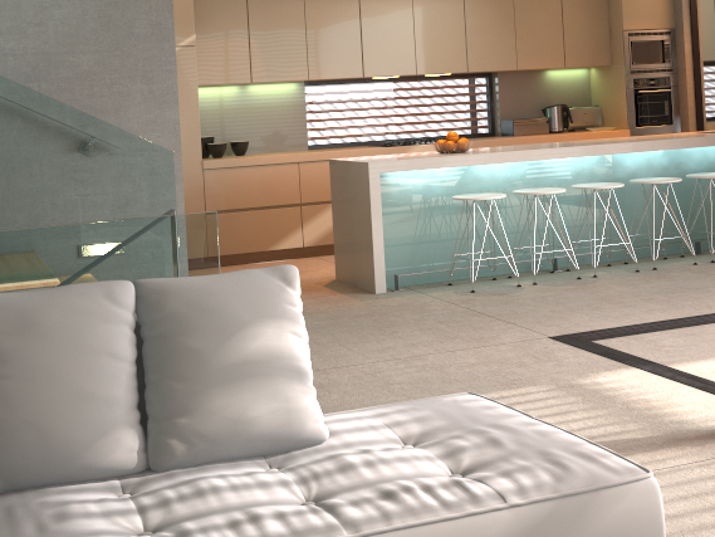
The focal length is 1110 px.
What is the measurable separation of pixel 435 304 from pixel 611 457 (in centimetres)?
434

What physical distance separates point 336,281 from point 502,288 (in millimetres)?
1336

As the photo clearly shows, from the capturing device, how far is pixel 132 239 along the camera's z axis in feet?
11.8

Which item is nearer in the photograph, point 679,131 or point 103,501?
point 103,501

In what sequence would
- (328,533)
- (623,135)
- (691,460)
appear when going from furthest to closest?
(623,135)
(691,460)
(328,533)

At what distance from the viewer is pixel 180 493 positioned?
275 centimetres

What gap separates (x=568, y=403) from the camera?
4.83m

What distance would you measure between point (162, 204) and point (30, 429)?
303cm

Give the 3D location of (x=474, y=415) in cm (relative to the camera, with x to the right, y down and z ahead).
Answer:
(33, 41, 329)

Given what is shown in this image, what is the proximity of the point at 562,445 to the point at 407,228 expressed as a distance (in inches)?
197

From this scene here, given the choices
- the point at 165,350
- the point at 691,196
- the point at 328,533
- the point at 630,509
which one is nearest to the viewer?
the point at 328,533

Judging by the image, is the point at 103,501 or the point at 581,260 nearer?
the point at 103,501

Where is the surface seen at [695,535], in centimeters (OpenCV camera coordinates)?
(98, 76, 341)

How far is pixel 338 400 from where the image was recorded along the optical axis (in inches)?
199

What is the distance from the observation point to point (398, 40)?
9.96 m

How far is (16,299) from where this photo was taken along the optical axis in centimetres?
288

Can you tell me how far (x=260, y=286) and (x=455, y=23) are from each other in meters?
7.50

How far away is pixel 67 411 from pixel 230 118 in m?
7.24

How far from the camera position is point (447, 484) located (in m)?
2.72

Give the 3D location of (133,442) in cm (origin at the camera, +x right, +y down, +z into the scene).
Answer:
(-58, 44, 294)

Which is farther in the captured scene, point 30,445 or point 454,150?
point 454,150

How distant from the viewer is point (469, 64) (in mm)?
10243

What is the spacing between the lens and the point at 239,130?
9.93 meters
